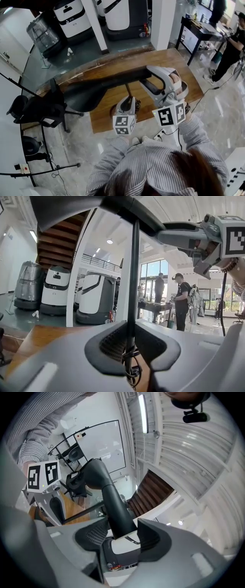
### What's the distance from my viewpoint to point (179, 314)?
Roughly 1.37 meters from the viewpoint.

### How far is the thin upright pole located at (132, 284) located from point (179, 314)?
About 1.86 meters apart.

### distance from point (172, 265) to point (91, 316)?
Roughly 3.86 meters.

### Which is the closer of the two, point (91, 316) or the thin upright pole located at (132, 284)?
The thin upright pole located at (132, 284), it seems.

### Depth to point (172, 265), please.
Its depth is about 2.95 meters.

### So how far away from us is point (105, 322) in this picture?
I'd estimate 1.51 meters.

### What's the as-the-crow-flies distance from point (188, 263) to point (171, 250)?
Straight line: 1.82 meters.

